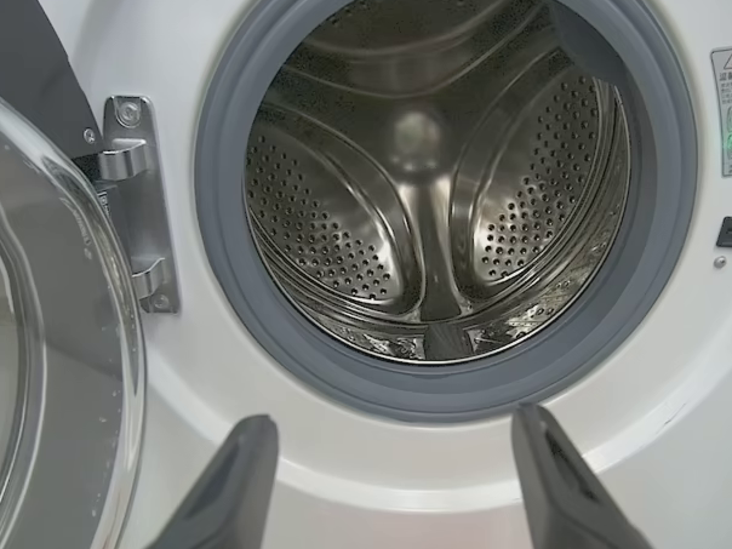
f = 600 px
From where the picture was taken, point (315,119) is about 70.5 cm away.
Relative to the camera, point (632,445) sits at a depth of 45.7 cm.
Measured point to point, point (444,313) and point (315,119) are 30.1 cm apart.
